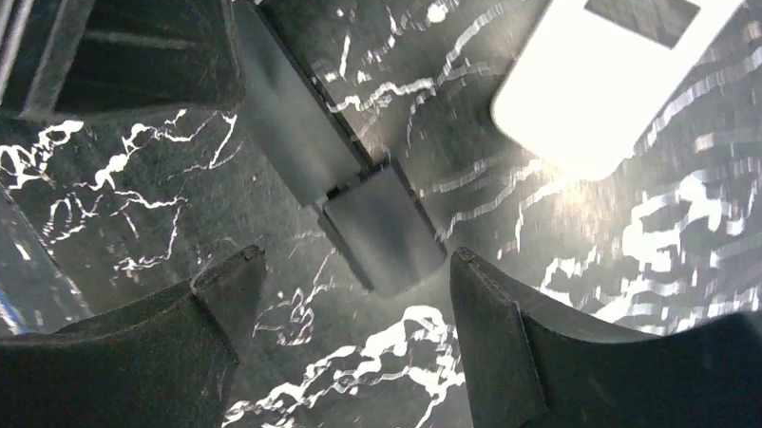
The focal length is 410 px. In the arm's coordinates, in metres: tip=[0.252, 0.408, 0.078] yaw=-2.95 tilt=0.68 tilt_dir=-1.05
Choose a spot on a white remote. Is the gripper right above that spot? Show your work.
White remote: at (628, 27)
Where the gripper would land: (384, 219)
Gap right in the picture ≈ 0.092 m
Gap up in the picture ≈ 0.079 m
Picture right, in the arm's axes = (cos(yaw), sin(yaw)) = (cos(-2.95), sin(-2.95)) = (-0.982, -0.190)
Picture up, in the arm's axes = (-sin(yaw), cos(yaw)) = (0.190, -0.982)
Move = gap right × picture right + gap up × picture up = 0.092 × (-0.982, -0.190) + 0.079 × (0.190, -0.982) = (-0.075, -0.095) m
New position = tip + move = (0.252, 0.408) + (-0.075, -0.095) = (0.177, 0.313) m
Distance to move = √((-0.075)² + (-0.095)²) = 0.121 m
Lined up (within 0.02 m)? 0.121 ≥ 0.02, so no
